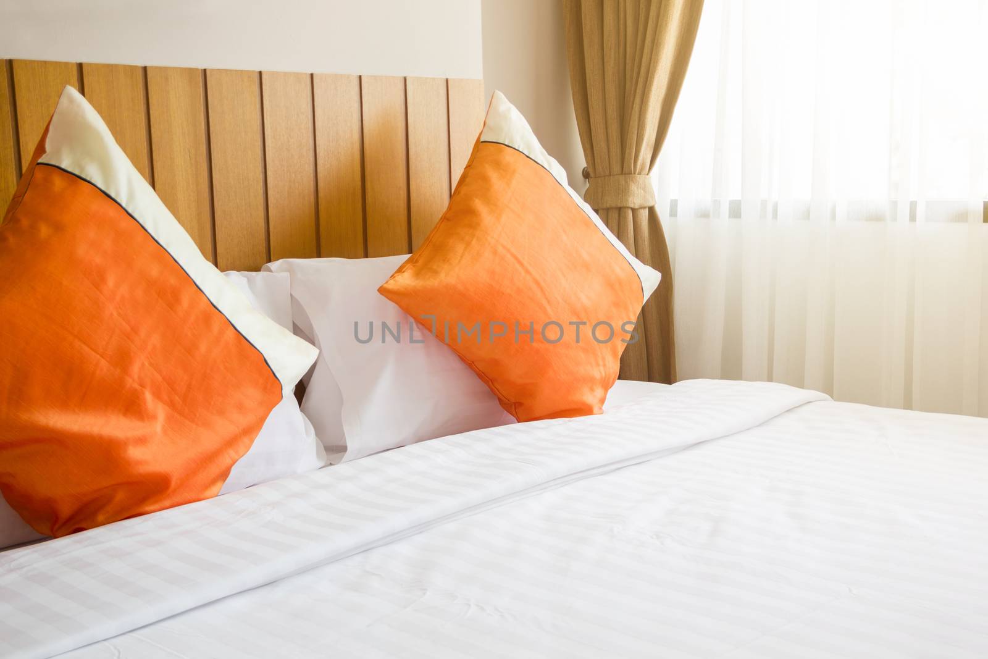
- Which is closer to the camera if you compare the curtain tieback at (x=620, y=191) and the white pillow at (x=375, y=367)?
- The white pillow is nearer the lens.
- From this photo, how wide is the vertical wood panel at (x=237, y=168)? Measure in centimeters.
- About 9 centimeters.
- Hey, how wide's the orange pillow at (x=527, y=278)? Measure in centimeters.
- Somewhere near 37 centimeters.
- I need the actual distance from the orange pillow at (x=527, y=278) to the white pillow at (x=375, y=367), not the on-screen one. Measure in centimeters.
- Roughly 29 centimeters.
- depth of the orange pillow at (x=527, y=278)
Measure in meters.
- 2.18 meters or so.
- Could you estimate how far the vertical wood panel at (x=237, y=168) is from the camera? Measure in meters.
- 2.31 meters, roughly.
